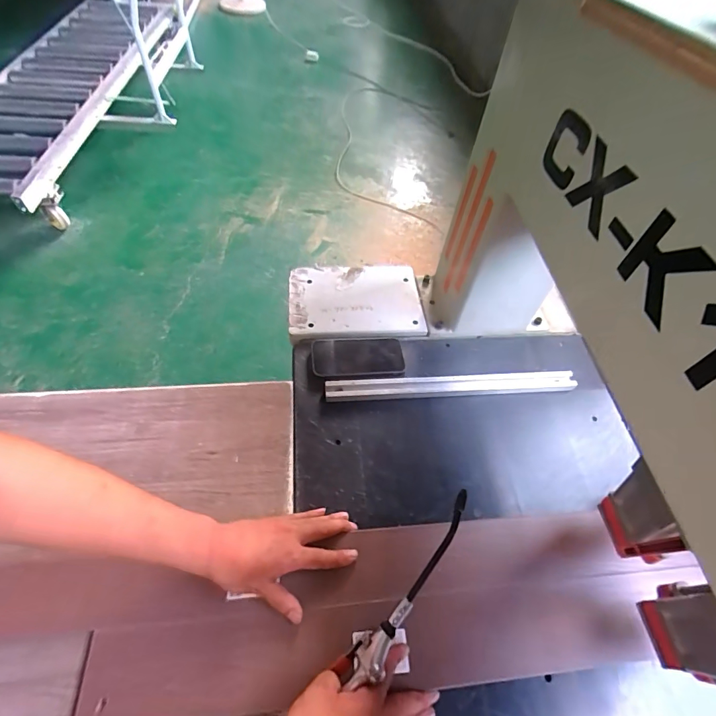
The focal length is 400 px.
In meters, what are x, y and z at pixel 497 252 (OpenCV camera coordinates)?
(0.216, -0.163, 0.624)

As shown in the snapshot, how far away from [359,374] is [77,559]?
1.424 ft

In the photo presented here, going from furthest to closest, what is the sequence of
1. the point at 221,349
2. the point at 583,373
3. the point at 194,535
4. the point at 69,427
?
the point at 221,349 > the point at 583,373 > the point at 69,427 > the point at 194,535

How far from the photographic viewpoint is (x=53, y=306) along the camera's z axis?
1.66 metres

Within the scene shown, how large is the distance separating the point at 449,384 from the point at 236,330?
122.2cm

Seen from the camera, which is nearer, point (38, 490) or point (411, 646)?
point (38, 490)

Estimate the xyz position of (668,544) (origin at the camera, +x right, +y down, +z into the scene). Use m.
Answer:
(0.270, 0.162, 0.351)

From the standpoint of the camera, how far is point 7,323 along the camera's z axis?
1.63 m

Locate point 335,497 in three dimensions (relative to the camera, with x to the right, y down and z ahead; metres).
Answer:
(-0.031, 0.194, 0.560)

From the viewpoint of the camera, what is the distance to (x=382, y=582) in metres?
0.49

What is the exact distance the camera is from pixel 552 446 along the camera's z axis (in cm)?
63.5

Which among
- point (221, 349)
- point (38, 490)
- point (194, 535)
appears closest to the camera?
point (38, 490)

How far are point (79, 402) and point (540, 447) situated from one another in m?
0.71

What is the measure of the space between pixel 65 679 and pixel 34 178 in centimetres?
198.1

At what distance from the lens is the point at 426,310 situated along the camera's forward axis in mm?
788

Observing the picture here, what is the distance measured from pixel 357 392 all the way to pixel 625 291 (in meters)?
0.40

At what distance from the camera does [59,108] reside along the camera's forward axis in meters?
1.94

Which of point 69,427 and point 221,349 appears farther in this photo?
point 221,349

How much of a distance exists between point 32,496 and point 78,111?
7.359ft

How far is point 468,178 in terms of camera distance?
62.0 centimetres

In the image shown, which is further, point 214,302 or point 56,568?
point 214,302

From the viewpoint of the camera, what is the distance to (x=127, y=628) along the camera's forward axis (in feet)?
1.49

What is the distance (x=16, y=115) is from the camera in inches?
73.84
